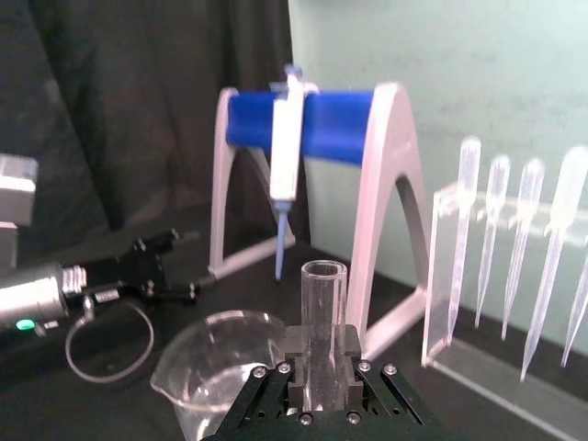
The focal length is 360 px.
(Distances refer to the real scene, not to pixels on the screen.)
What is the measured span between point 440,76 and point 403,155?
16.55 inches

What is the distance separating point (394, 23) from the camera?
68.2 centimetres

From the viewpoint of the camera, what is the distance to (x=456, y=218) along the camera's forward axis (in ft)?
0.997

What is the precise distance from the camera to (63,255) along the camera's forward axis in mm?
704

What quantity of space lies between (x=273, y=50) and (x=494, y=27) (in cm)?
46.1

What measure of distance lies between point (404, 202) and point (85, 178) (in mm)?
642

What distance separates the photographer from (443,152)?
0.715 metres

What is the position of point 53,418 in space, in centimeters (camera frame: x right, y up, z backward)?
(-24.1, -19.8, -36.1)

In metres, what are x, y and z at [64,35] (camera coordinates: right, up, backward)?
(-0.408, 0.333, -0.640)

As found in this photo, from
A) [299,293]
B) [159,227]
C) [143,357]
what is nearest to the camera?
[143,357]

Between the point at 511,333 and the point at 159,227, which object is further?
the point at 159,227

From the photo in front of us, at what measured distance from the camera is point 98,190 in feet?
2.478

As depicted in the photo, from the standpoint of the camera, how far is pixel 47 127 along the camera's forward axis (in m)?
0.657

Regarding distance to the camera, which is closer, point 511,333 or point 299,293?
point 511,333

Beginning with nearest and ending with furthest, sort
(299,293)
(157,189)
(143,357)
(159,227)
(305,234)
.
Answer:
(143,357)
(299,293)
(159,227)
(157,189)
(305,234)

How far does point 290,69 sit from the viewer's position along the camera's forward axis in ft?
1.210

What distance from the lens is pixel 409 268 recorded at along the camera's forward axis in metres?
0.882

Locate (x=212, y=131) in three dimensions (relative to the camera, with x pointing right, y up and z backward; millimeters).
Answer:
(-193, 215, -868)

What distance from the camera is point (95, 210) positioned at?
0.756 meters

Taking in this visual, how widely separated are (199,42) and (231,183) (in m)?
0.329

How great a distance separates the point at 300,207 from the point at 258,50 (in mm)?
410

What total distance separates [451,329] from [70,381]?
1.364 feet

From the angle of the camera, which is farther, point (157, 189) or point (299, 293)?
point (157, 189)
